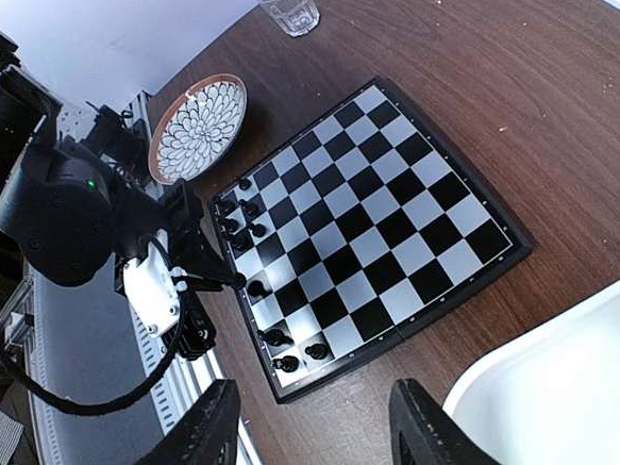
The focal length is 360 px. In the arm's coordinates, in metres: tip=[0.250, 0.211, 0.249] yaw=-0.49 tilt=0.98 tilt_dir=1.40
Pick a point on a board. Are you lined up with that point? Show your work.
Board: pixel (384, 230)
Spot straight below the gripper: (430, 382)
Gap right in the image ≈ -0.026 m
Gap up in the image ≈ 0.147 m
Image right, in the arm's axes = (cos(yaw), sin(yaw)) = (cos(-0.49), sin(-0.49)) = (0.882, -0.471)
Image up, in the arm's axes = (-sin(yaw), cos(yaw)) = (0.471, 0.882)
Move = gap right · image right + gap up · image up = -0.026 · (0.882, -0.471) + 0.147 · (0.471, 0.882) = (0.046, 0.142) m
Target = tip + move = (0.250, 0.211) + (0.046, 0.142) = (0.296, 0.353) m
Length of the move = √(0.046² + 0.142²) = 0.149 m
Lined up (within 0.02 m)? 0.149 ≥ 0.02, so no
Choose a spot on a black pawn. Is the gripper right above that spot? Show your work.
Black pawn: pixel (318, 350)
Spot straight below the gripper: (430, 382)
Gap right in the image ≈ -0.099 m
Gap up in the image ≈ 0.038 m
Image right, in the arm's axes = (cos(yaw), sin(yaw)) = (cos(-0.49), sin(-0.49)) = (0.882, -0.471)
Image up, in the arm's axes = (-sin(yaw), cos(yaw)) = (0.471, 0.882)
Move = gap right · image right + gap up · image up = -0.099 · (0.882, -0.471) + 0.038 · (0.471, 0.882) = (-0.069, 0.080) m
Target = tip + move = (0.250, 0.211) + (-0.069, 0.080) = (0.181, 0.291) m
Length of the move = √((-0.069)² + 0.080²) = 0.106 m
Lined up (within 0.02 m)? 0.106 ≥ 0.02, so no
